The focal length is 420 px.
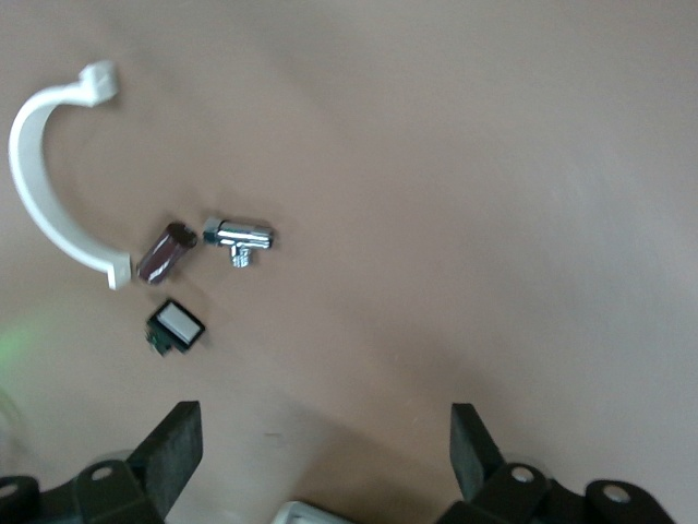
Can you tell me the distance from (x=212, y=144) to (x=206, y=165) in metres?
0.019

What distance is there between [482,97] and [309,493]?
506 millimetres

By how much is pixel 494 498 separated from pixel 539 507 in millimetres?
10

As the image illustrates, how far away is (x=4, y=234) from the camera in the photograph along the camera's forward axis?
433 millimetres

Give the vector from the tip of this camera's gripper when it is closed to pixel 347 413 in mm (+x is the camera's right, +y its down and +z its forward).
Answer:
(5, 99, 300)

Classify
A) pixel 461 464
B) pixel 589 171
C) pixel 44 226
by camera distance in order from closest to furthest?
pixel 461 464 → pixel 589 171 → pixel 44 226

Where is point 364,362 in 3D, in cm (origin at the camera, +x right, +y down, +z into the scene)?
(1.2, 9.7, 42.6)

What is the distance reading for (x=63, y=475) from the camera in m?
0.632

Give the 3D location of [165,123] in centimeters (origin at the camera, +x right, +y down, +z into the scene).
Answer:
(-15.4, -11.7, 34.6)

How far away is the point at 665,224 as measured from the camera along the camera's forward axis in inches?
12.28

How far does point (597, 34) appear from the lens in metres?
0.266

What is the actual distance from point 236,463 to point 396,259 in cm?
36.7

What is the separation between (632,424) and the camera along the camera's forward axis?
402 mm

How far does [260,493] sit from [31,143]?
48.5 cm

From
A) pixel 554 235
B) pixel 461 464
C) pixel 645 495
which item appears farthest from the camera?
pixel 554 235

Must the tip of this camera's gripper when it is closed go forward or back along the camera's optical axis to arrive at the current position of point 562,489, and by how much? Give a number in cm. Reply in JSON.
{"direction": "back", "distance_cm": 5.4}

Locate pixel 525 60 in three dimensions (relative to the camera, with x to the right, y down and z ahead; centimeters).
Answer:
(11.5, -13.7, 28.0)

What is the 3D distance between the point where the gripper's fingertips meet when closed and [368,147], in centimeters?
22.4

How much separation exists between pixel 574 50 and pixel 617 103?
4.7 centimetres

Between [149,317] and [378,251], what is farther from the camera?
[149,317]

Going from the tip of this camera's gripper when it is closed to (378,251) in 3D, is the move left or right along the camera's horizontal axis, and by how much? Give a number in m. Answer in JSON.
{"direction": "right", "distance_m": 0.033}

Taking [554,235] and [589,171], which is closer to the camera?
[589,171]

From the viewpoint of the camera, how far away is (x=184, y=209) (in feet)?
1.248

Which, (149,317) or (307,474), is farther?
(307,474)

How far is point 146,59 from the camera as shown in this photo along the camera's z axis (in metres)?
0.324

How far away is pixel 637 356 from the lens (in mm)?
367

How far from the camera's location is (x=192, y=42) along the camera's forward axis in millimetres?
312
